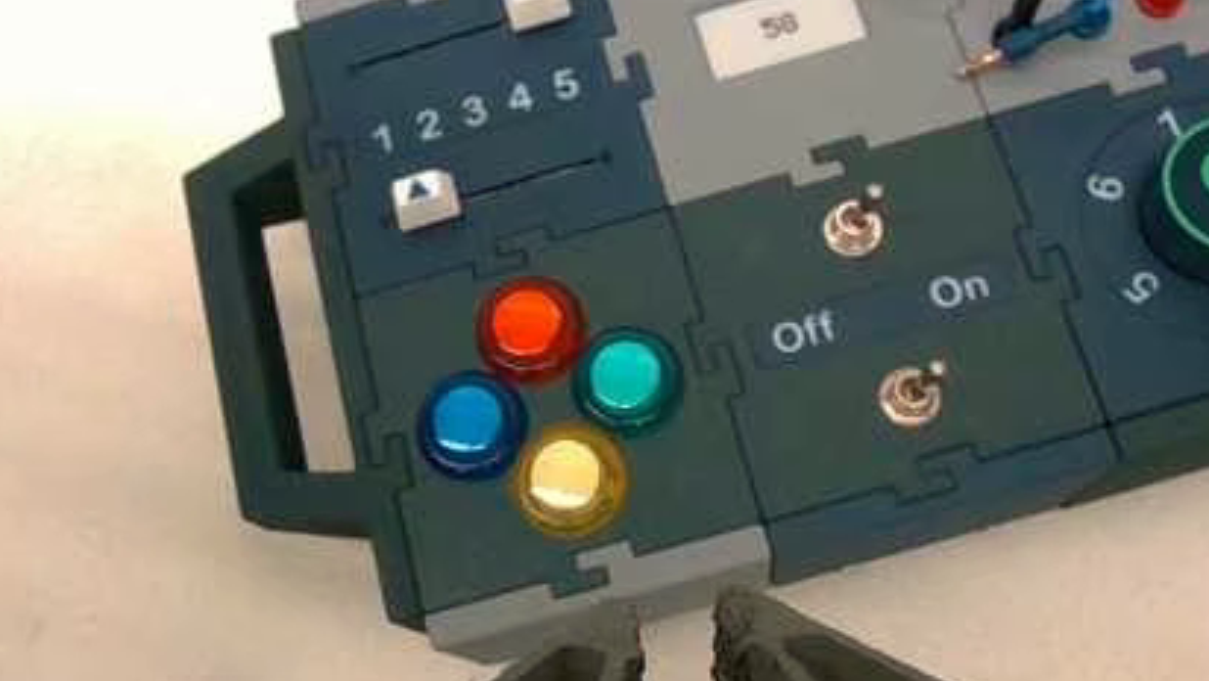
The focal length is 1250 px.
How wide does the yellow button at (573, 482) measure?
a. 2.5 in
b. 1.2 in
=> b
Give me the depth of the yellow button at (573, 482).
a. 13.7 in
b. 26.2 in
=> a
